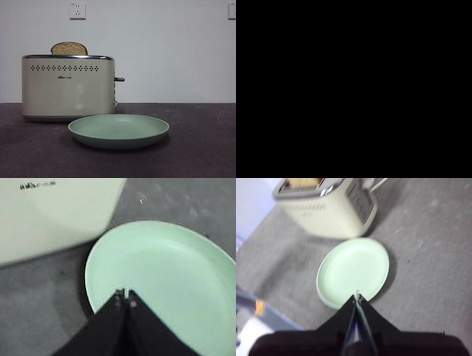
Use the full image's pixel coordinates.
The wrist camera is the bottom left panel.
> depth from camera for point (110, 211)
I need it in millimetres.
458 mm
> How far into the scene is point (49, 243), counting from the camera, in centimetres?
43.5 cm
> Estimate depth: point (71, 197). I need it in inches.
15.3 in
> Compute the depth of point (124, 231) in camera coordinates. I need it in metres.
0.499 m
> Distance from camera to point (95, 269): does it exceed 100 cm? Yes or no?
no
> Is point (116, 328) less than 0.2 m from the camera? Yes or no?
yes
